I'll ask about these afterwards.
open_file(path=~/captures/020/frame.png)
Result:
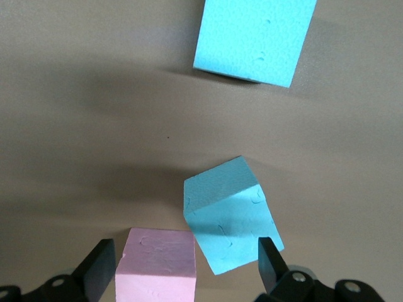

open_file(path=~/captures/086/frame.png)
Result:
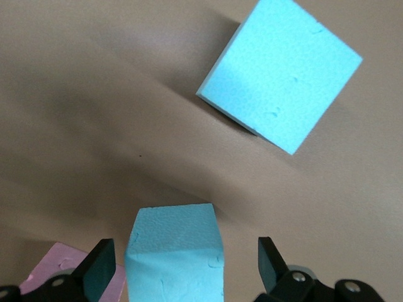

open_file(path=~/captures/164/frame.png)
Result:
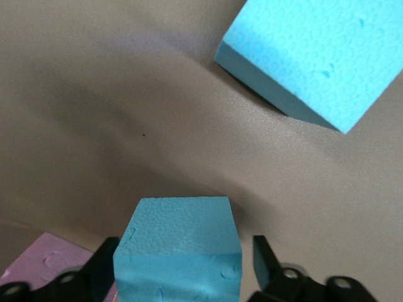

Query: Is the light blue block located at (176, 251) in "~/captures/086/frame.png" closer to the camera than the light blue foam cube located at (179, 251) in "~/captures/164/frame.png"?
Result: no
